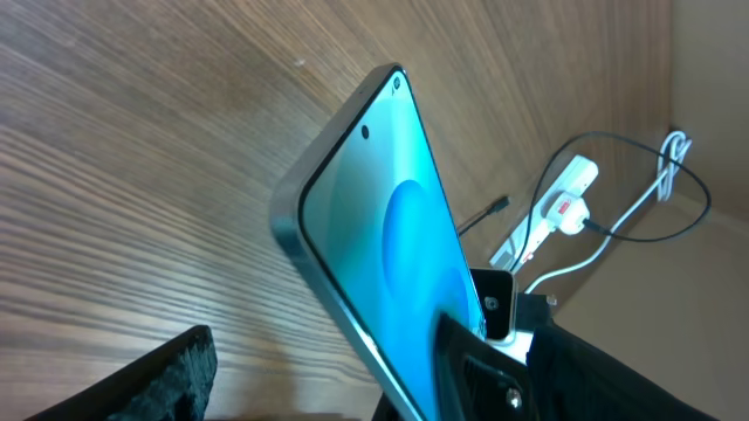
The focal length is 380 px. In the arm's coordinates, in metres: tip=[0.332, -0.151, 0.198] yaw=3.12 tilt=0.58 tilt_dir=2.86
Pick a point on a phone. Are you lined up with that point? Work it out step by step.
Phone: at (365, 233)
Going straight down, the gripper lands at: (371, 345)
Error right in the image ≈ 0.005 m
Error up in the image ≈ 0.026 m
Image right, in the arm's axes = (cos(yaw), sin(yaw)) = (cos(3.12), sin(3.12)) = (-1.000, 0.022)
Image up, in the arm's axes = (-sin(yaw), cos(yaw)) = (-0.022, -1.000)
Move = error right * image right + error up * image up = 0.005 * (-1.000, 0.022) + 0.026 * (-0.022, -1.000) = (-0.006, -0.026) m
Goal = tip + move = (0.332, -0.151) + (-0.006, -0.026) = (0.326, -0.177) m
Length of the move = sqrt((-0.006)^2 + (-0.026)^2) = 0.027 m
Lined up (within 0.02 m)? 0.027 >= 0.02, so no
